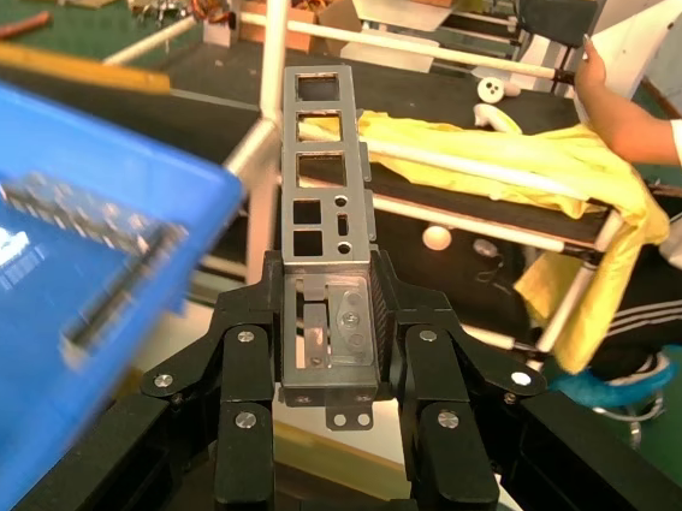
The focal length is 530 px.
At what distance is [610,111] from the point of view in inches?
51.90

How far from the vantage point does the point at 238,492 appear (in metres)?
0.080

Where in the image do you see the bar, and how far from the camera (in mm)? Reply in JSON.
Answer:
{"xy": [326, 201], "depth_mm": 171}

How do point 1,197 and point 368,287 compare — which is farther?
point 1,197

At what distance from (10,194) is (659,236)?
1.297 meters

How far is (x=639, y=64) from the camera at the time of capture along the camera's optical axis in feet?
7.867

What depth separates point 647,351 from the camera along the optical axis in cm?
171.2

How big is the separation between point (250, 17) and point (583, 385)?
1537 mm

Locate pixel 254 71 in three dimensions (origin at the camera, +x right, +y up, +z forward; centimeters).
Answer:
(-22.1, 46.5, 131.6)

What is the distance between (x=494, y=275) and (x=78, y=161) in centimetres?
131.5

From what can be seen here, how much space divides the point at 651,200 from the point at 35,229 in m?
1.202

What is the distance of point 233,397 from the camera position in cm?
10.0

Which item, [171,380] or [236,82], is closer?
[171,380]

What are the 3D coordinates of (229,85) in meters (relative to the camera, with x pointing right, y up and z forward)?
(-0.263, 0.396, 1.212)

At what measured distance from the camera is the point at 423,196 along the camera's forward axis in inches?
42.93

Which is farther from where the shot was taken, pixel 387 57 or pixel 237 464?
pixel 387 57

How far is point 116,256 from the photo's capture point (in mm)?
363

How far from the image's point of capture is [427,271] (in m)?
1.463
